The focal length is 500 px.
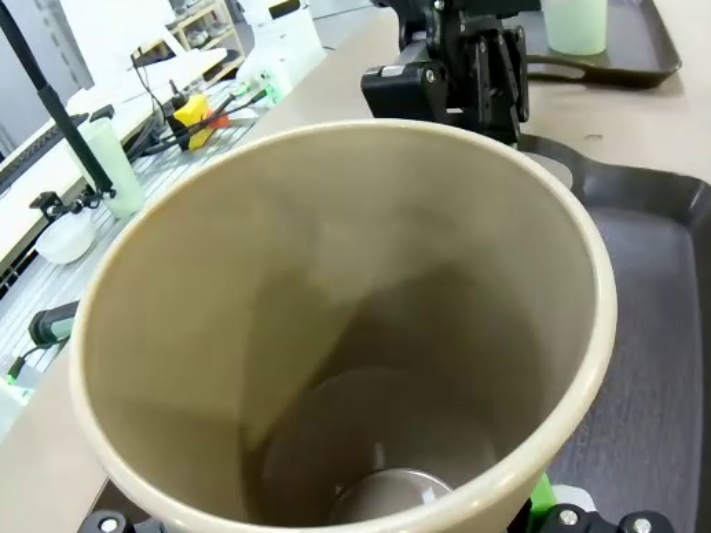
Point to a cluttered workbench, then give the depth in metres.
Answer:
[11, 234], 0.780 metres

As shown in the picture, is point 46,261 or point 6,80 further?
point 6,80

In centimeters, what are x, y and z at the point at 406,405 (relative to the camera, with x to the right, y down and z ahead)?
(1.6, 4.5, 15.6)

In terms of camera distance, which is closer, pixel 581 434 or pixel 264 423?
pixel 264 423

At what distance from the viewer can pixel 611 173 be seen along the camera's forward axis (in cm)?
29.5

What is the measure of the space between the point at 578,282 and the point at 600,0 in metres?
0.495

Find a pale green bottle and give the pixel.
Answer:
(112, 164)

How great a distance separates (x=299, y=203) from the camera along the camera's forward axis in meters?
0.122

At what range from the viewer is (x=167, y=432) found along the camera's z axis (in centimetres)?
9.3

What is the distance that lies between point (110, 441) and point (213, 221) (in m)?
0.059

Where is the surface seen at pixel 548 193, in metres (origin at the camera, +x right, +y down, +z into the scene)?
(0.035, -0.014, 0.087)

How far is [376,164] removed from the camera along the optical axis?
0.116m

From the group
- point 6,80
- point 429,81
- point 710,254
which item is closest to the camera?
point 429,81

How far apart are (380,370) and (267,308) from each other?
0.148 ft

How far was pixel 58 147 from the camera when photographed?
1.029m

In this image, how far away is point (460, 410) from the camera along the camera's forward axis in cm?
14.9

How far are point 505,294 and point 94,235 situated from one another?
0.789 meters

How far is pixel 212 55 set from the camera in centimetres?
117.9

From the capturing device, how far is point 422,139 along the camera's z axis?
0.354 ft
